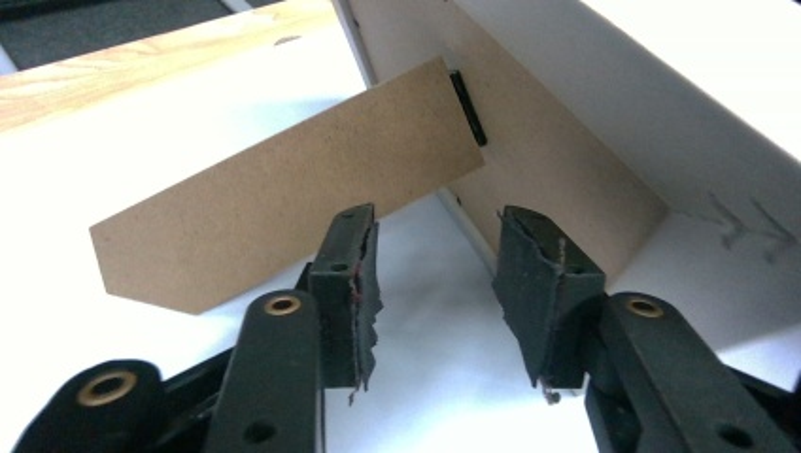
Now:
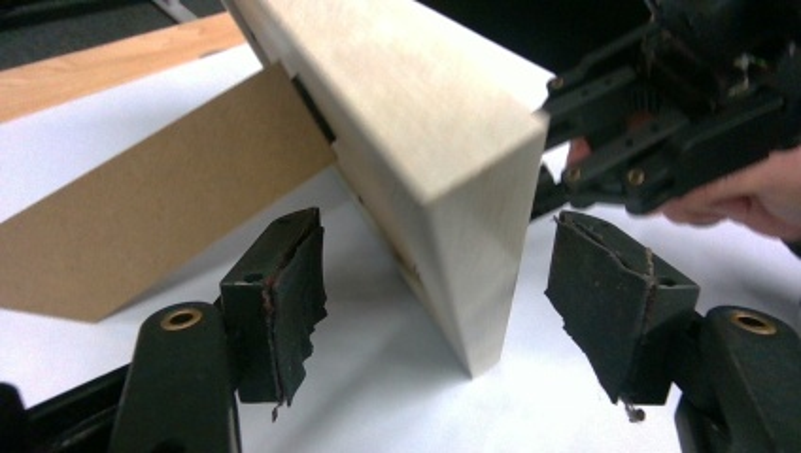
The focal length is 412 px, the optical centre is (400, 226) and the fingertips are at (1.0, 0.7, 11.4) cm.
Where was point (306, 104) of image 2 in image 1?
[462, 103]
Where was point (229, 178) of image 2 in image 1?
[361, 176]
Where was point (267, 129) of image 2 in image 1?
[414, 128]
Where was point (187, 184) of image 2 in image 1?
[317, 180]
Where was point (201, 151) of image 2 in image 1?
[337, 149]
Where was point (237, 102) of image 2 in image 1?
[386, 99]
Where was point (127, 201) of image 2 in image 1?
[250, 196]
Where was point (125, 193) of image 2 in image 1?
[250, 188]
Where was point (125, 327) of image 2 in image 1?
[225, 319]
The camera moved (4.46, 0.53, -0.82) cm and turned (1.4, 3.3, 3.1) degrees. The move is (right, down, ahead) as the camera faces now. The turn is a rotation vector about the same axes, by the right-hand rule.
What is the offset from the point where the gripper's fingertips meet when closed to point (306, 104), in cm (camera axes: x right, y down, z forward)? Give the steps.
Match in image 1: (462, 103)
Lens distortion: small
With the camera's turn undone = (462, 103) rotated by (-1.4, -3.3, -3.1) degrees = (431, 112)
Shift in x = 431 - 306 = 125 px
Pixels from centre = 431 - 400 = 31 px
Depth = (focal length * move right - pixels from centre * move ahead) / shift = (412 * 4.46 - 31 * (-0.82)) / 125 = (1837.52 - (-25.42)) / 125 = 1862.94 / 125 = 14.9 cm
Right of the camera = (x - centre x) * depth / focal length = (306 - 400) * 14.9 / 412 = -3.4 cm
Down from the camera = (y - centre y) * depth / focal length = (104 - 226) * 14.9 / 412 = -4.4 cm
Offset = (right, down, depth) - fingertips = (-3.4, -4.4, 14.9) - (1.0, 0.7, 11.4) = (-4.4, -5.1, 3.5) cm
Is that point where the fingertips would close? no
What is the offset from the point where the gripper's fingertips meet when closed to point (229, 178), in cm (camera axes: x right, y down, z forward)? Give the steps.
Match in image 1: (361, 176)
Lens distortion: small
With the camera's turn undone = (361, 176) rotated by (-1.4, -3.3, -3.1) degrees = (335, 189)
Shift in x = 335 - 229 = 106 px
Pixels from centre = 335 - 400 = -65 px
Depth = (focal length * move right - pixels from centre * move ahead) / shift = (412 * 4.46 - (-65) * (-0.82)) / 106 = (1837.52 - 53.3) / 106 = 1784.22 / 106 = 16.8 cm
Right of the camera = (x - centre x) * depth / focal length = (229 - 400) * 16.8 / 412 = -7.0 cm
Down from the camera = (y - centre y) * depth / focal length = (178 - 226) * 16.8 / 412 = -2.0 cm
Offset = (right, down, depth) - fingertips = (-7.0, -2.0, 16.8) - (1.0, 0.7, 11.4) = (-8.0, -2.7, 5.4) cm
Is that point where the fingertips would close? no
